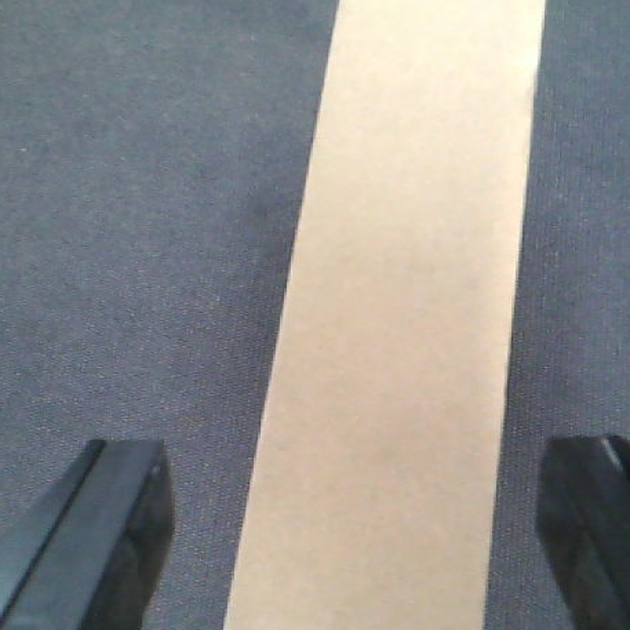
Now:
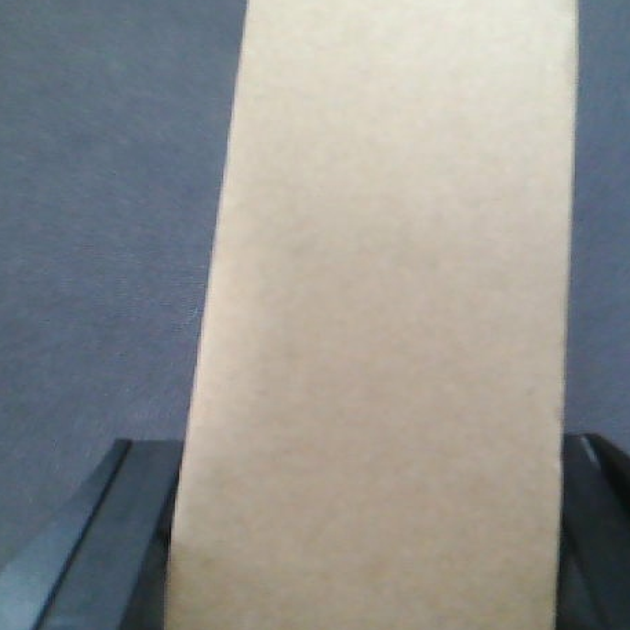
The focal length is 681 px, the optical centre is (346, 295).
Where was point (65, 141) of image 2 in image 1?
[69, 130]
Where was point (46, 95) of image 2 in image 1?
[45, 85]
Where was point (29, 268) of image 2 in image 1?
[42, 264]
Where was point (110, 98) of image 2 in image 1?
[112, 83]
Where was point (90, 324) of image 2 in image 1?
[110, 318]
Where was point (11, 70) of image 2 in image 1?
[7, 62]
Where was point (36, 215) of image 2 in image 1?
[45, 209]
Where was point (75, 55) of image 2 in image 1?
[72, 41]
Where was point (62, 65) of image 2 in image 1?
[60, 52]
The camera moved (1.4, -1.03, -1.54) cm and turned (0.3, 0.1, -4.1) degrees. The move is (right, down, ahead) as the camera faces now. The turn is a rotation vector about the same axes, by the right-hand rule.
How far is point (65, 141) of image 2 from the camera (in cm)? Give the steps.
Same point in image 1: (69, 130)
Lens distortion: small
With the camera's turn undone = (69, 130) rotated by (-0.3, -0.1, 4.1) degrees = (80, 114)
Shift in y = 114 − 141 = -27 px
Pixels from centre = 114 − 295 = -181 px
Depth = (focal length × move down − pixels from centre × move ahead) ÷ shift = (681 × (-1.03) − (-181) × (-1.54)) ÷ (-27) = (-701.43 − 278.74) ÷ (-27) = -980.17 ÷ (-27) = 36.3 cm
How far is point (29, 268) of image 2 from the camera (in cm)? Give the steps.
Same point in image 1: (42, 264)
Lens distortion: small
With the camera's turn undone = (42, 264) rotated by (-0.3, -0.1, 4.1) degrees = (44, 246)
Shift in y = 246 − 268 = -22 px
Pixels from centre = 246 − 295 = -49 px
Depth = (focal length × move down − pixels from centre × move ahead) ÷ shift = (681 × (-1.03) − (-49) × (-1.54)) ÷ (-22) = (-701.43 − 75.46) ÷ (-22) = -776.89 ÷ (-22) = 35.3 cm
